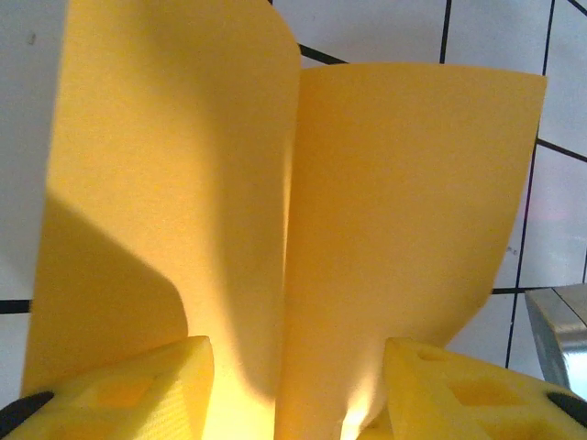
> Tell me how much farther the gripper must advance to line up with the thin orange-yellow paper sheet seen at (383,222). Give it in meters. No need to be exact.
0.07
> Could you tell me how far to the left or right the thin orange-yellow paper sheet seen at (383,222) is from the fingers? Give it in meters. No need to be exact. Positive means right.
0.04
